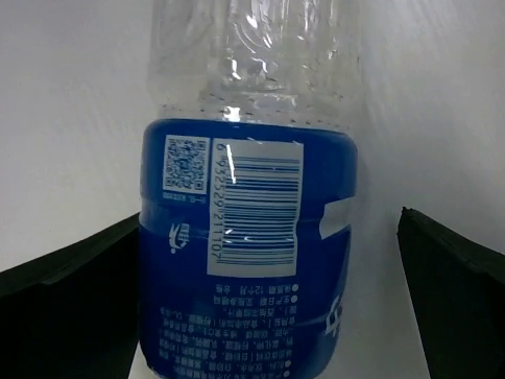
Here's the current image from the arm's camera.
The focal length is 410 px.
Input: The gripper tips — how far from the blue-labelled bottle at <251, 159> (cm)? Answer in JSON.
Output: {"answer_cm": 5.5}
